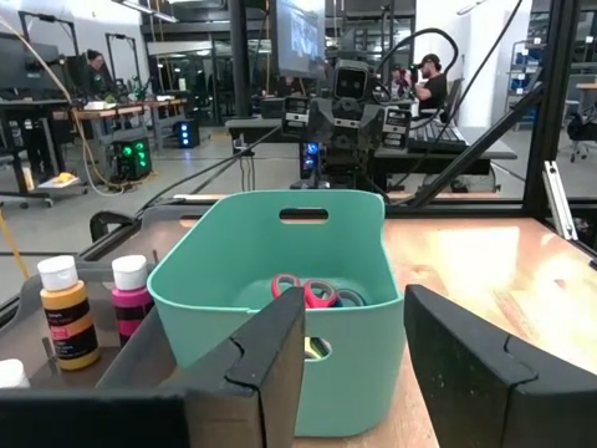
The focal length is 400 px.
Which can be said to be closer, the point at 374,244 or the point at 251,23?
the point at 374,244

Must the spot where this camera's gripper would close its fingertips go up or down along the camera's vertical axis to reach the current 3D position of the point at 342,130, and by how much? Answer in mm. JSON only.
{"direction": "up", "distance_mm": 152}

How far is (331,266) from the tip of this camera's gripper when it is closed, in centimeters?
39.6

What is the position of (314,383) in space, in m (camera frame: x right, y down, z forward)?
(0.010, 0.102, 0.255)

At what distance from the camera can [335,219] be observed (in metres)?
0.49

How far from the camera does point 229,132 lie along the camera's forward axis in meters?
1.22

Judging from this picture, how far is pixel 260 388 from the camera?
0.191 ft

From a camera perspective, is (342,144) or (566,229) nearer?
(342,144)

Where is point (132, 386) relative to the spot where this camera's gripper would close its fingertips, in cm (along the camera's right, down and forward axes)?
(-12.7, 9.0, 16.7)

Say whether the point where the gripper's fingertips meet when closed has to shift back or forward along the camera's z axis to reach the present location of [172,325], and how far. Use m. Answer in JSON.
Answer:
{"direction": "forward", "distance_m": 0.141}

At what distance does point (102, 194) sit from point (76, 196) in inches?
10.72

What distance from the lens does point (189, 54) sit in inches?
215.87

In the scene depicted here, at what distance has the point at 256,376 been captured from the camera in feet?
0.20

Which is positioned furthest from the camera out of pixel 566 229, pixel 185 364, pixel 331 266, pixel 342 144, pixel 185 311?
pixel 566 229

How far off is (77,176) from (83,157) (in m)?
0.25

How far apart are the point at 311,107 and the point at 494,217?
0.41 metres

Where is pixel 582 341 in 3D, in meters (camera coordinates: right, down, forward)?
(0.277, 0.114, 0.377)

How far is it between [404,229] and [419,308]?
0.62 metres

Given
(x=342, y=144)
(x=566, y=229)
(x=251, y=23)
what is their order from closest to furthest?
(x=342, y=144), (x=566, y=229), (x=251, y=23)

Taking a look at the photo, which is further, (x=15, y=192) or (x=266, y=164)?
(x=15, y=192)

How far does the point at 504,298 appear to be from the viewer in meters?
0.46

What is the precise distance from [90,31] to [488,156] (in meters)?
5.52

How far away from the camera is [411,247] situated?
61.4cm

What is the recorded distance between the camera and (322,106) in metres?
0.56

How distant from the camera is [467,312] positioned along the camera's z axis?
3.30 inches

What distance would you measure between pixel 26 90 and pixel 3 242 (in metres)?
1.75

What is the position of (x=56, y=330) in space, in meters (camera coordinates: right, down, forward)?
(-0.209, 0.092, 0.352)
